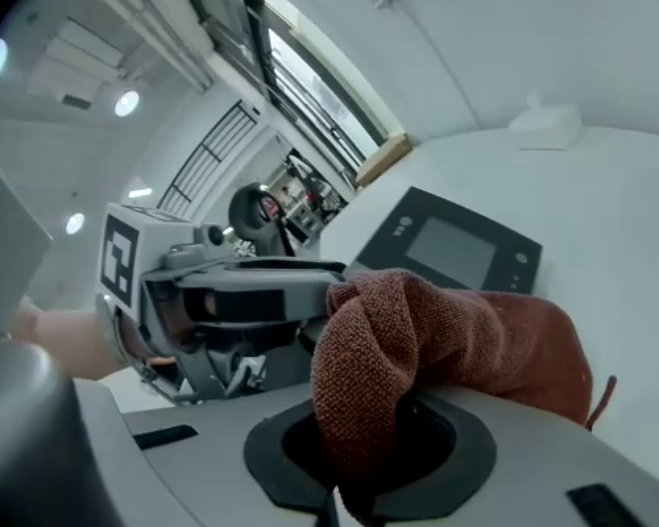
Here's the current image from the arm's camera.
(1) the depth at the spot at [313, 181]? A rough figure will do.
Solution: 137 inches
(2) So how far away from us is the rust-red cloth @ [440, 335] in this picture? A rough figure will do.
Solution: 3 inches
(3) Which one is more in the foreground, the spot at [334, 207] or the spot at [400, 204]?
Solution: The spot at [400, 204]
(4) camera to the spot at [390, 165] longer than camera to the spot at [435, 212]? (Y/N)
Solution: Y
(5) Say the depth of the spot at [347, 214]. A rough figure will do.
Solution: 29 inches
(6) Measure the straight-line distance from the rust-red cloth @ [440, 335] to the spot at [400, 204]. A rough figure will do.
Solution: 5 inches
(7) how far away is the spot at [347, 214] from the spot at [313, 181]
A rough figure will do.
Solution: 120 inches
